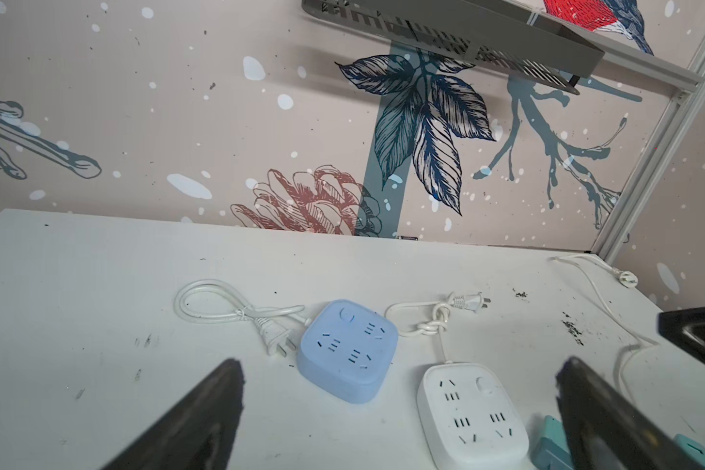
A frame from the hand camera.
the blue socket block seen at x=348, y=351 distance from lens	0.357 m.
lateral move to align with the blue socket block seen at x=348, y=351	Left: 0.052 m.
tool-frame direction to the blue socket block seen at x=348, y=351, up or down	Down.
